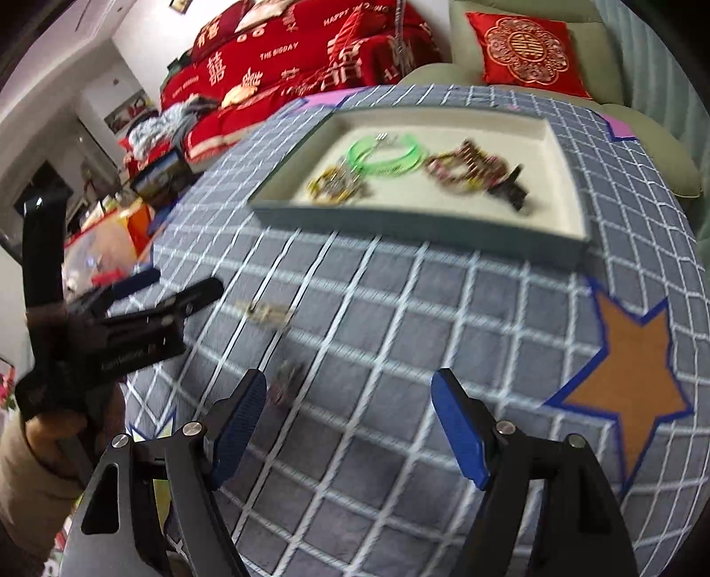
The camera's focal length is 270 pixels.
Point (x=383, y=409) sits 5.9 inches from the camera.
In camera coordinates, point (x=425, y=336) has a depth of 6.5 inches.
Along the camera's viewing axis, point (x=521, y=138) is 9.2 inches out.
The camera depth at point (x=421, y=95) is 14.1 inches.
Measured point to point, point (x=305, y=369) and point (x=391, y=340) are 2.4 inches apart.
The camera's distance to point (x=391, y=340) comes out to 6.7 inches.
Point (x=426, y=228) has a depth from the camera of 7.2 inches.
